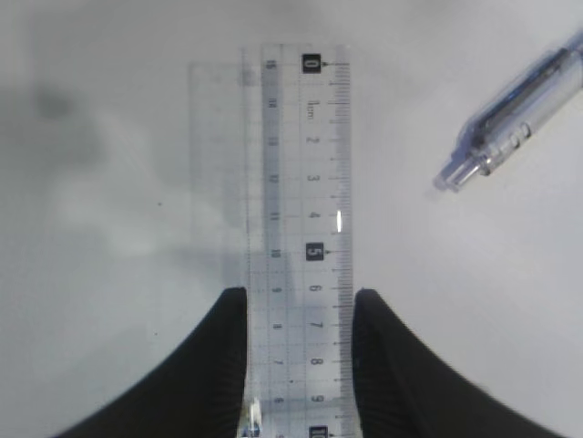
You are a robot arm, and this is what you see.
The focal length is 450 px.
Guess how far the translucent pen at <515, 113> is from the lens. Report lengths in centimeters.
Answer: That's 15.3 centimeters.
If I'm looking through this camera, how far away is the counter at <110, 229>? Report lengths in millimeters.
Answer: I'd estimate 155 millimeters.
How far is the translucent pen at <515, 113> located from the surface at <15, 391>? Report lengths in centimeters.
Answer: Looks like 19.7 centimeters.
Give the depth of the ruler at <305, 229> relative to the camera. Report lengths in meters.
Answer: Roughly 0.156 meters.
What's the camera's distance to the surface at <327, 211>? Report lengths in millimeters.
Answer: I'd estimate 157 millimeters.
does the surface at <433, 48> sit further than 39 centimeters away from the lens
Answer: Nope.
